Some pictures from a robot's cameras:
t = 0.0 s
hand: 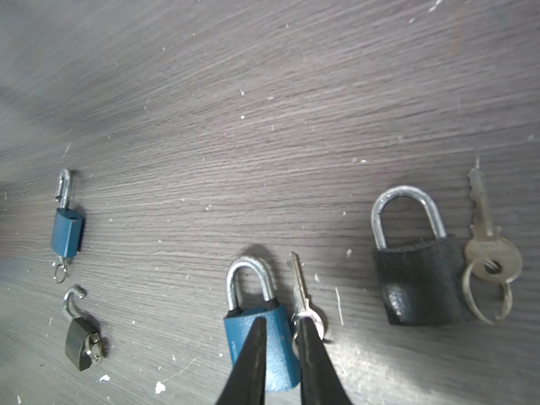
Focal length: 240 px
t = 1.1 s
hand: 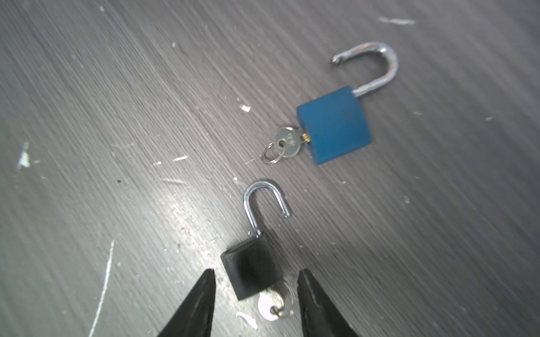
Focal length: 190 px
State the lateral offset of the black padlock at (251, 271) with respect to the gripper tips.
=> 0.3 cm left.
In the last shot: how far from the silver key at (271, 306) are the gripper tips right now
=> 4.5 cm.
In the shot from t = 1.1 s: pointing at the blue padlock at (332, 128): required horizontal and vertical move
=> 4.7 cm right / 5.7 cm up.
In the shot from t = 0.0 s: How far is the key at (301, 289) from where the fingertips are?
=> 3.5 cm.
